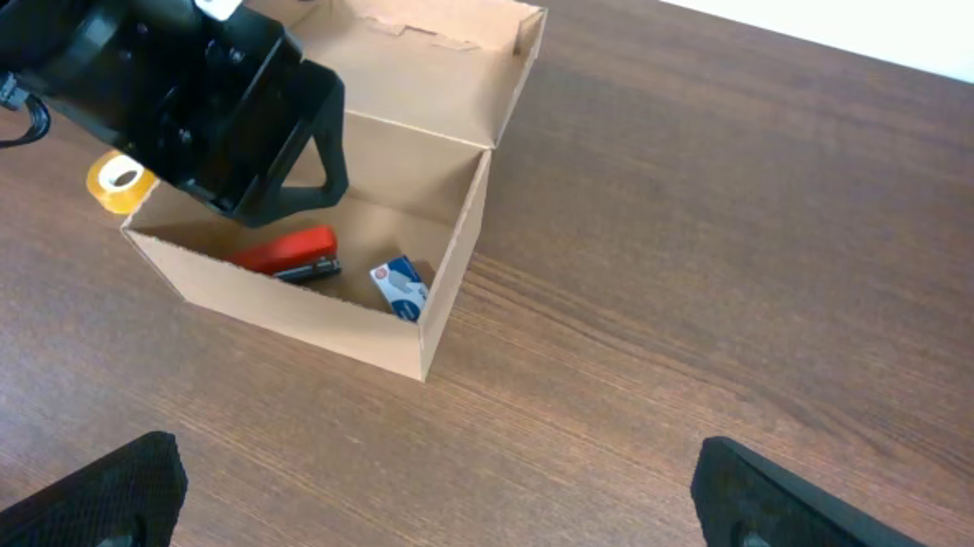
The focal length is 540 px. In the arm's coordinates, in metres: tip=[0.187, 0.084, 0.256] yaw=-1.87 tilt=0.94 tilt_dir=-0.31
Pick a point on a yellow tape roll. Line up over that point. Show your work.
Yellow tape roll: pixel (119, 180)
Going straight down, the gripper lands at: (433, 534)
Error right in the picture ≈ -0.264 m
Error up in the picture ≈ 0.259 m
Picture right, in the arm's axes = (cos(yaw), sin(yaw)) = (cos(-1.87), sin(-1.87)) = (-0.295, -0.956)
Picture up, in the arm's axes = (-sin(yaw), cos(yaw)) = (0.956, -0.295)
Move = error right × picture right + error up × picture up = -0.264 × (-0.295, -0.956) + 0.259 × (0.956, -0.295) = (0.325, 0.176) m
Target = tip + move = (0.187, 0.084) + (0.325, 0.176) = (0.512, 0.260) m
Distance to move = √(0.325² + 0.176²) = 0.370 m
Lined up before the move (within 0.02 m)? 0.370 ≥ 0.02, so no
